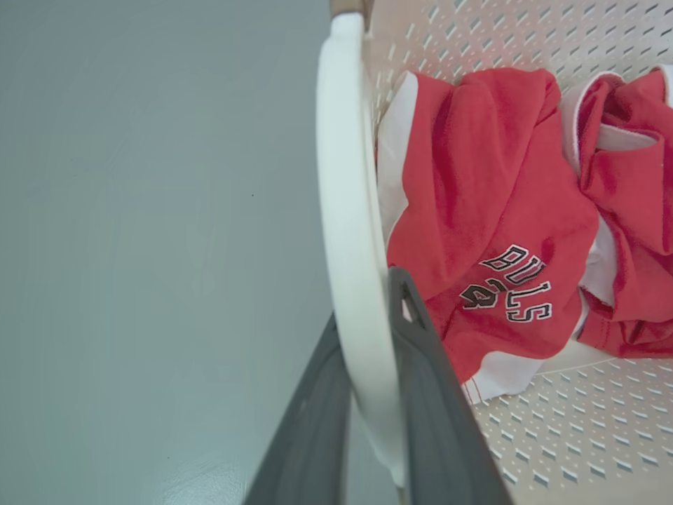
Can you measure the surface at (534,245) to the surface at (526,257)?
Around 0.7 cm
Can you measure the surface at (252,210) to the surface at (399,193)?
Around 10.9 cm
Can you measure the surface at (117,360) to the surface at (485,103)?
Around 25.5 cm
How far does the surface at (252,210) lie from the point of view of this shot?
Around 22.7 cm
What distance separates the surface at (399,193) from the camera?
Around 15.5 cm
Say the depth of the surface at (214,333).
Around 22.1 cm
